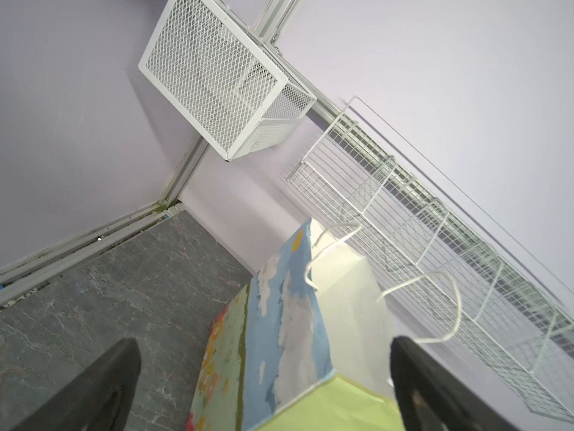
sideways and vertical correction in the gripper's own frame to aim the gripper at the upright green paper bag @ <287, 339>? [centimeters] 2.9cm right, 12.2cm down
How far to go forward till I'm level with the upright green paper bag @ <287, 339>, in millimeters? 101mm
